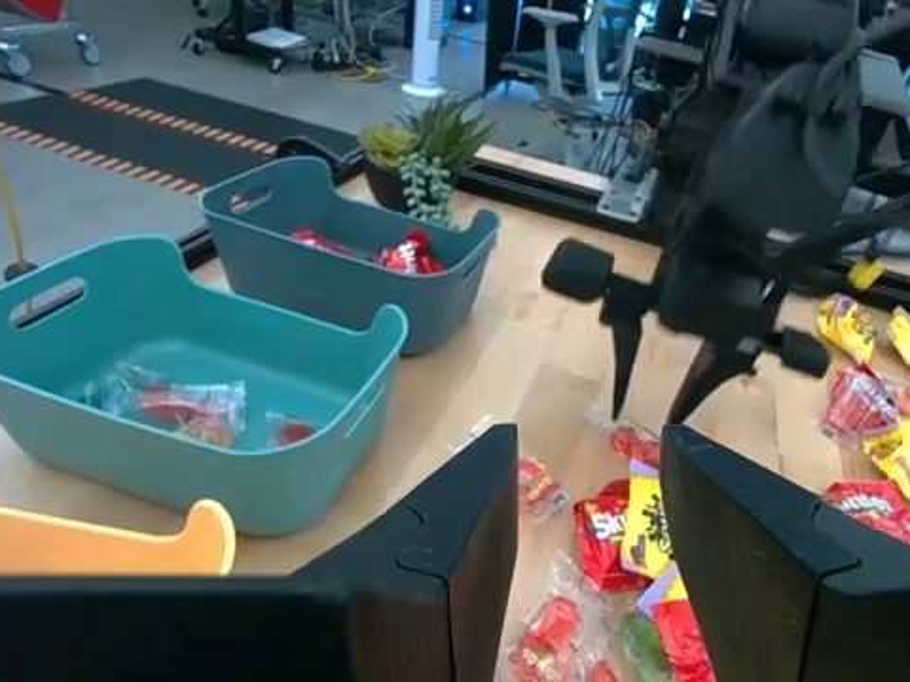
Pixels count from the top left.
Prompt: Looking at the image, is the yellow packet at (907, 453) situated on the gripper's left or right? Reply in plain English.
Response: The lateral correction needed for the yellow packet at (907, 453) is to the right.

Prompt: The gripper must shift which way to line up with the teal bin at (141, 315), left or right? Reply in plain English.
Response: The lateral correction needed for the teal bin at (141, 315) is to the left.

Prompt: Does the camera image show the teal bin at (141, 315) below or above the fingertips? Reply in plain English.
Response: The teal bin at (141, 315) appears above the fingertips in the camera image.

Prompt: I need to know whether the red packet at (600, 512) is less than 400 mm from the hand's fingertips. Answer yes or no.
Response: Yes

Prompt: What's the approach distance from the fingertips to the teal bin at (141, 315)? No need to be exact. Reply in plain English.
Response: The teal bin at (141, 315) lies ahead of the gripper tips, along the gripper axis, by 284 mm.

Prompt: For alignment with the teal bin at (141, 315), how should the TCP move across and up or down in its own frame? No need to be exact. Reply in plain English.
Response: The sideways and vertical offset from the gripper's axis to the teal bin at (141, 315) is 274 mm left and 61 mm down.

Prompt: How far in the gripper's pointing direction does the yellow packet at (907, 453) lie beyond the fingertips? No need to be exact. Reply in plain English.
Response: Looking down the gripper's axis, the fingertips are behind the yellow packet at (907, 453) by 299 mm.

